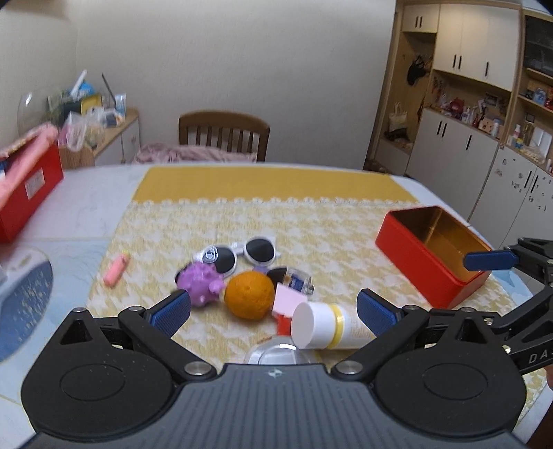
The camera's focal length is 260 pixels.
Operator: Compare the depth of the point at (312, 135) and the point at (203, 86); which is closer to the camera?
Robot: Looks like the point at (203, 86).
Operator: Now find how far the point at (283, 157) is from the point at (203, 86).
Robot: Estimated: 0.58 meters.
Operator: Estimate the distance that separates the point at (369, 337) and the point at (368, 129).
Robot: About 1.44 meters apart.
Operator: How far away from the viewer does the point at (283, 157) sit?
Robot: About 1.38 meters.
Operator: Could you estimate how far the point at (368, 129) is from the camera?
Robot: Close to 1.39 meters.
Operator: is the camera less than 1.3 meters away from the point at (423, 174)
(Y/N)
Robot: N
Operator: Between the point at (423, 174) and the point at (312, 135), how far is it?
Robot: I'd say 1.70 meters.
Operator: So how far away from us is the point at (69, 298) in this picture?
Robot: Approximately 0.25 meters.
